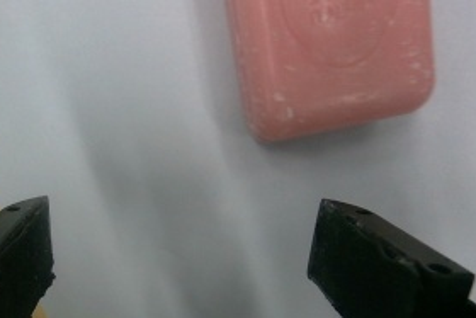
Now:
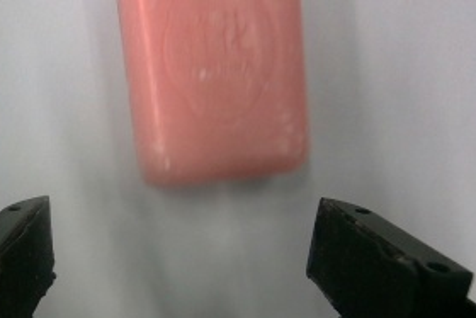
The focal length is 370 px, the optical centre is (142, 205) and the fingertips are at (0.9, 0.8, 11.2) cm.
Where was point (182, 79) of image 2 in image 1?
[303, 25]
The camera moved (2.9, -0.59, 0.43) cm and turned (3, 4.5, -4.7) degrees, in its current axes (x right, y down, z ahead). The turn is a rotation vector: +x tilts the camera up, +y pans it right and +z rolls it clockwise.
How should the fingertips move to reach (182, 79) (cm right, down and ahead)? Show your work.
Same point in image 1: (303, 25)
Lens distortion: small
With the camera's turn undone = (303, 25) rotated by (-3, -4.5, 4.7) degrees = (279, 65)
Shift in x = 279 - 182 = 97 px
Pixels from centre = 279 - 142 = 137 px
Depth = (focal length · move right - pixels from centre · move ahead) / shift = (370 · 2.9 - 137 · 0.43) / 97 = (1073 - 58.91) / 97 = 1014.09 / 97 = 10.5 cm
Right of the camera = (x - centre x) · depth / focal length = (182 - 142) · 10.5 / 370 = 1.1 cm
Down from the camera = (y - centre y) · depth / focal length = (79 - 205) · 10.5 / 370 = -3.6 cm
From the fingertips = (right, down, depth) - fingertips = (1.1, -3.6, 10.5) - (0.9, 0.8, 11.2) = (0.2, -4.4, -0.7) cm
Would the fingertips close on that exact spot? no
